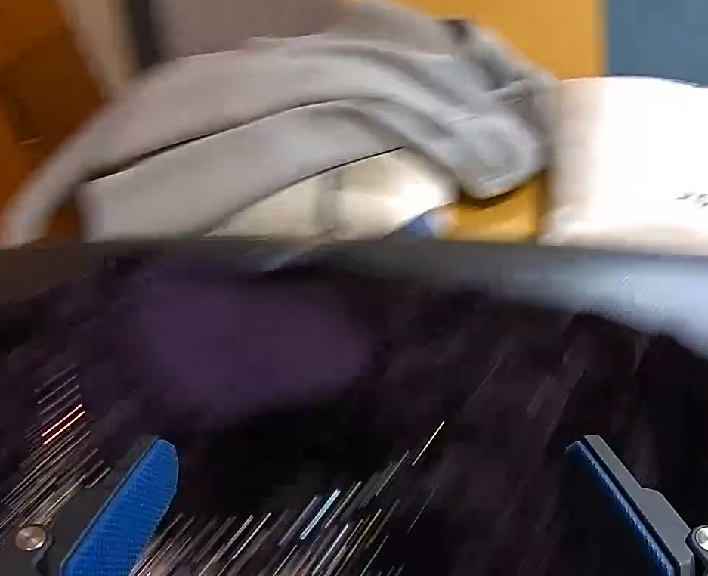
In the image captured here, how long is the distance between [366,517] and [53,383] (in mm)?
222

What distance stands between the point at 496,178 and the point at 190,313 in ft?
1.289

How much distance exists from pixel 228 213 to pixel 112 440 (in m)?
0.355

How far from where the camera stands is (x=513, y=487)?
6.17 inches

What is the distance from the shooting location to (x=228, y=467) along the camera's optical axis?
19.3cm

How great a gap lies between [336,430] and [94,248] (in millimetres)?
286

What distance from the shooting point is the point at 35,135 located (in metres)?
0.902

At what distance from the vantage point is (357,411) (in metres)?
0.198

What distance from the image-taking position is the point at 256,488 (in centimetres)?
18.4

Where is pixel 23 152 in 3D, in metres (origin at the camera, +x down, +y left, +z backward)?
(-0.327, 0.803, -0.878)

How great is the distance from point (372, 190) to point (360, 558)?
410 mm

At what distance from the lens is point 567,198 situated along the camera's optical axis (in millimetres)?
437

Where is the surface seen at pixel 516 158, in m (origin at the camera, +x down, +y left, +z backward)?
(-0.155, -0.194, -0.517)

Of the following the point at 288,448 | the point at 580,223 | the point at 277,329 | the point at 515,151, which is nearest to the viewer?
the point at 288,448

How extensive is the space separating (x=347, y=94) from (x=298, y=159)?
0.095 meters

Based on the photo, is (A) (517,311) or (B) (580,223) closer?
(A) (517,311)

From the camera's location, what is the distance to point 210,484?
189mm

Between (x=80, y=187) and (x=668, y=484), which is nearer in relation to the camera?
(x=668, y=484)

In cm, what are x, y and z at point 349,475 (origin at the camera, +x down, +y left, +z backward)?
(7.7, 0.2, -17.9)

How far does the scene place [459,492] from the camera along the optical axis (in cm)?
16.2

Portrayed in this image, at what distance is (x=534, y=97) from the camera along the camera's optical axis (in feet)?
1.781

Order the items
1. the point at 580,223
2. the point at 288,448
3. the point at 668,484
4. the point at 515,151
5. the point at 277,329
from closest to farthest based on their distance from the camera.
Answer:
the point at 668,484 → the point at 288,448 → the point at 277,329 → the point at 580,223 → the point at 515,151

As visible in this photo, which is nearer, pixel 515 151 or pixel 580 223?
pixel 580 223
